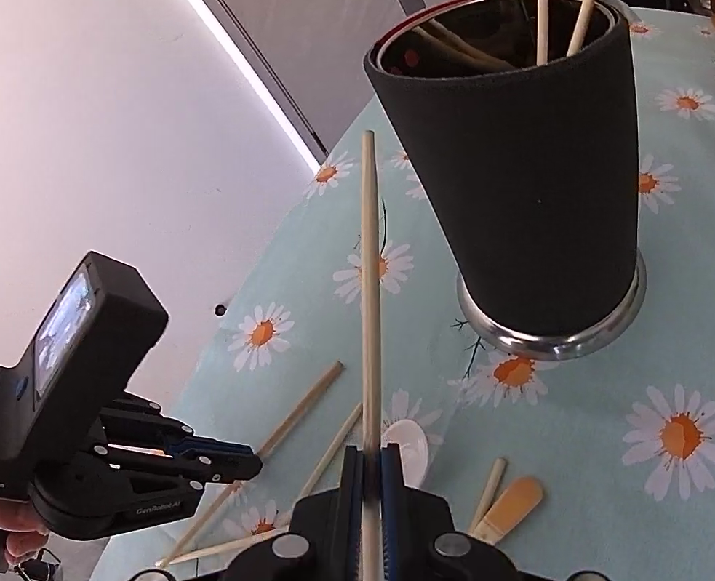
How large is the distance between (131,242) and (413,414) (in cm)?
136.6

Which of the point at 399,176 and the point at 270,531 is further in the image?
the point at 399,176

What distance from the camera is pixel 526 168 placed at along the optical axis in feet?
0.479

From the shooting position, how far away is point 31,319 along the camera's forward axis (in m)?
1.103

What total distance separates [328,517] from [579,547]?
0.152 m

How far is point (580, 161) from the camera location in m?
0.141

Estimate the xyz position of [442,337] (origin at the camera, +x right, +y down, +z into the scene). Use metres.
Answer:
(0.052, 0.028, 0.270)

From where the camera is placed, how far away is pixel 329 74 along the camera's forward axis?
1.445m

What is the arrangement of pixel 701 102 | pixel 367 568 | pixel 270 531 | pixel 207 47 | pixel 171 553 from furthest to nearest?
1. pixel 207 47
2. pixel 701 102
3. pixel 171 553
4. pixel 270 531
5. pixel 367 568

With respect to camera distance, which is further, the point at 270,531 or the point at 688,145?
the point at 688,145

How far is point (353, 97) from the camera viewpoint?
149.7cm

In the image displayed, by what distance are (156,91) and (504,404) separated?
150.9 centimetres

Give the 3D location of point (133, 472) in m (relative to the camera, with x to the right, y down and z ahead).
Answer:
(-0.106, 0.082, 0.178)

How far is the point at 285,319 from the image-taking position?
34.1 cm

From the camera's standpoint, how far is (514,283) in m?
0.204

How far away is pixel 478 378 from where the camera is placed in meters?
0.242

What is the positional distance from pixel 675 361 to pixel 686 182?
147 millimetres

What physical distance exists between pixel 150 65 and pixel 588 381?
155.8cm

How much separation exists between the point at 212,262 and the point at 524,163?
5.193 feet

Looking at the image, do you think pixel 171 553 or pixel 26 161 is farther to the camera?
pixel 26 161

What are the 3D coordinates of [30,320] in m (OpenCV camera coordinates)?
(-1.004, 0.054, 1.101)

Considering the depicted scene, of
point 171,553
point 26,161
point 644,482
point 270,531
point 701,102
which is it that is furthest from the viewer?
point 26,161

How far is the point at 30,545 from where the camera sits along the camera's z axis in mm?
153
